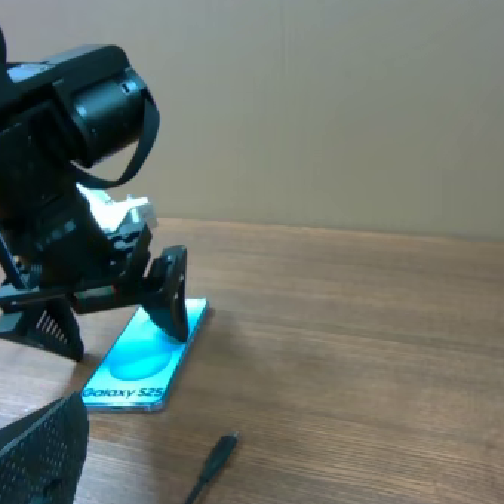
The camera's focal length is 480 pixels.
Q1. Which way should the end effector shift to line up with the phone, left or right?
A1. left

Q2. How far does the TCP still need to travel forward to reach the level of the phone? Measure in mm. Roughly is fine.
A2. approx. 223 mm

